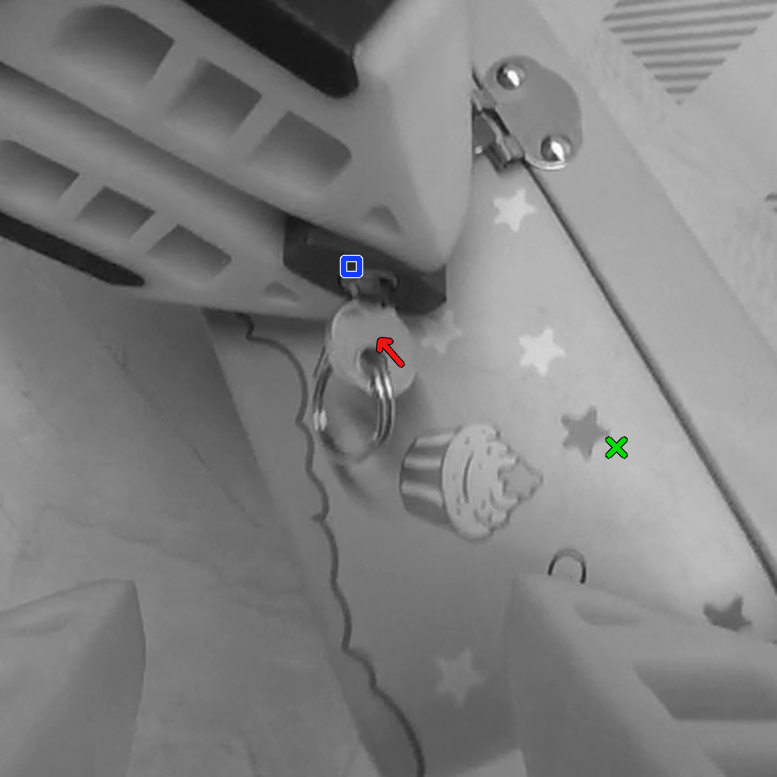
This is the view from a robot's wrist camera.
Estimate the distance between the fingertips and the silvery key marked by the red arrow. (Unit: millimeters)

38 mm.

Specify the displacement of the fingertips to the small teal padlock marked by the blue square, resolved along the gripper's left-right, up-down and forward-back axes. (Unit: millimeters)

Right by 4 mm, then up by 32 mm, then forward by 35 mm.

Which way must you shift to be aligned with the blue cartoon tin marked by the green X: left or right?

Right.

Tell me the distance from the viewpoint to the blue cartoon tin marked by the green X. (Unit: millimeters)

111 mm.

